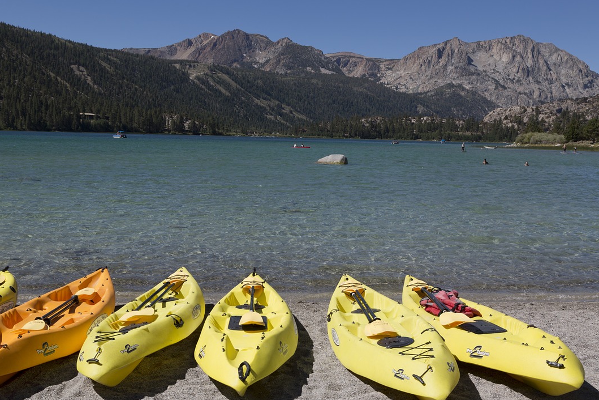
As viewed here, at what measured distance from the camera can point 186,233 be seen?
16.3 meters

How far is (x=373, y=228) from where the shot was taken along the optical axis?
1788 cm

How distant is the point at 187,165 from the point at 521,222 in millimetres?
36751

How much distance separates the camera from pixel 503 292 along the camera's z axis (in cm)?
1101

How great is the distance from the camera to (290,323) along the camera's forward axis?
7.37m

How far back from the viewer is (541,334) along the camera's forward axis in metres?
6.61

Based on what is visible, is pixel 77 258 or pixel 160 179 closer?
pixel 77 258

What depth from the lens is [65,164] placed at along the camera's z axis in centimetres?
4487

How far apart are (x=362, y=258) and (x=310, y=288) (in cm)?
306

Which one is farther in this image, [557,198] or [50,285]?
[557,198]

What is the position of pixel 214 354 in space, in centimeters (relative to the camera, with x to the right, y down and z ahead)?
(-125, 226, 638)

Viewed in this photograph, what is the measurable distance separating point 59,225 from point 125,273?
23.2 ft

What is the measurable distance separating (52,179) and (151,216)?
664 inches

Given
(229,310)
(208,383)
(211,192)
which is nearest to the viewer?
(208,383)

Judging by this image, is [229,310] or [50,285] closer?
[229,310]

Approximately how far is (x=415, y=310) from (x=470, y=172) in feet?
144

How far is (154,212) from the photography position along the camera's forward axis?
20.3 metres

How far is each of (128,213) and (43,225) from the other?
11.7 ft

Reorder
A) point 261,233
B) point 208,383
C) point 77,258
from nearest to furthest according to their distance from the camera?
point 208,383
point 77,258
point 261,233

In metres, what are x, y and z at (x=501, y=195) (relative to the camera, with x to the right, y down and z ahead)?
(13.42, -0.28, 28.45)

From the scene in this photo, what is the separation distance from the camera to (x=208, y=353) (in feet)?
21.2

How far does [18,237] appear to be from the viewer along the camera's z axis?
15.3 m

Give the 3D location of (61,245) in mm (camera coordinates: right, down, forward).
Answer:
(-7783, 1483, 14539)
